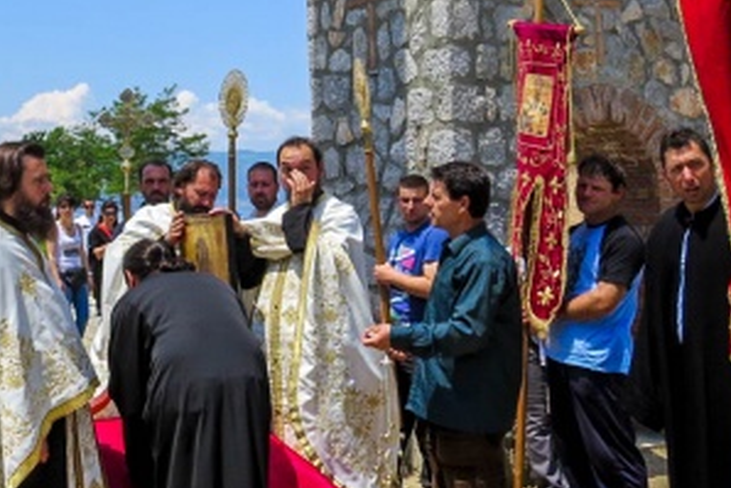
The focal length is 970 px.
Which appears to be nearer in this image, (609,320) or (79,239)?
(609,320)

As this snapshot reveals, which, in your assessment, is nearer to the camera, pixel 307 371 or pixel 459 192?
pixel 459 192

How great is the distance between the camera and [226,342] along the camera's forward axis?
3855mm

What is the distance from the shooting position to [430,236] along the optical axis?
5873 mm

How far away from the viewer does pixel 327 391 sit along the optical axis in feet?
16.5

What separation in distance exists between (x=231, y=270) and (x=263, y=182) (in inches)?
25.9

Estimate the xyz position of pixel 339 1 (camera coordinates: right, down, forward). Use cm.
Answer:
(-21, -197, 782)

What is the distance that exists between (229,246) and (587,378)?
1906mm

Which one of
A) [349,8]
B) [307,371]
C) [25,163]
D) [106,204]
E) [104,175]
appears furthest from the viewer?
[104,175]

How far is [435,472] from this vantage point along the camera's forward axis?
4074mm

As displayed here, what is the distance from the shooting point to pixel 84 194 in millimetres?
37455

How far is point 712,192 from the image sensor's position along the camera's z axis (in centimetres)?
402

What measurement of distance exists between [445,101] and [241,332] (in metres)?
3.22

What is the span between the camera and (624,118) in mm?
8281

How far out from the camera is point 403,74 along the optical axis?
701cm

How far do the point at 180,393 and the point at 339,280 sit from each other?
58.3 inches

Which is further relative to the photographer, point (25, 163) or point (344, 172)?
point (344, 172)

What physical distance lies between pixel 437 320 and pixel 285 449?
1.13 meters

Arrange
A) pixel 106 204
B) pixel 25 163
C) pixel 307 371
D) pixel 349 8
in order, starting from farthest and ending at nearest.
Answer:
pixel 106 204, pixel 349 8, pixel 307 371, pixel 25 163

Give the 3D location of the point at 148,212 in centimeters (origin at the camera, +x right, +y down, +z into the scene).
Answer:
(-122, -18, 539)

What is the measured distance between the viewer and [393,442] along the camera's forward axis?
17.2 feet

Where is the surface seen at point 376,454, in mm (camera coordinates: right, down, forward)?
(44, 1070, 5106)

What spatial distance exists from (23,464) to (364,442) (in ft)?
6.77
